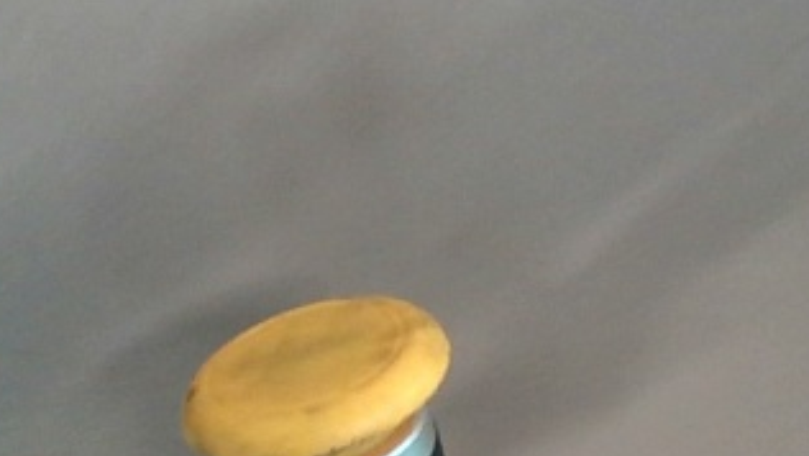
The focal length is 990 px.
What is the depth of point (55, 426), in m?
0.202
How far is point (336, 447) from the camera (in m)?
0.126
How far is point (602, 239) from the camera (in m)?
0.214
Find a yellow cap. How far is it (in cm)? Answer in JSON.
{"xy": [318, 390], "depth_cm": 13.1}
